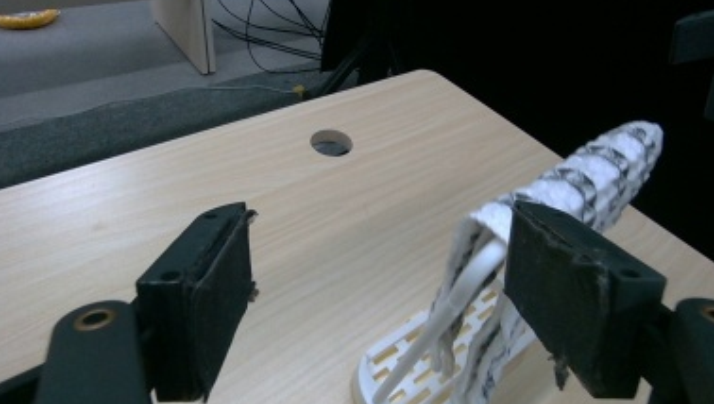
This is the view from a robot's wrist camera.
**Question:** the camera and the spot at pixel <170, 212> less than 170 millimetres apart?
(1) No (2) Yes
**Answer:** 1

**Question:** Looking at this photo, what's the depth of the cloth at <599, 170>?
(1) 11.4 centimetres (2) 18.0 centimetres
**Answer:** 2

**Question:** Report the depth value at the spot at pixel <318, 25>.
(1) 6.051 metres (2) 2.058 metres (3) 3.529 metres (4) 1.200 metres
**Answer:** 2

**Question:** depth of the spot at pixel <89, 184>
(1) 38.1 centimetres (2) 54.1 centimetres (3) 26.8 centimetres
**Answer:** 1

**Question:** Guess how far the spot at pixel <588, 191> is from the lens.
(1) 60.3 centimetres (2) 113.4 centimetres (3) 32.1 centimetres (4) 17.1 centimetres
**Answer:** 4

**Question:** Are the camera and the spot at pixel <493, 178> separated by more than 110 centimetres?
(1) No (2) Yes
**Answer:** 1

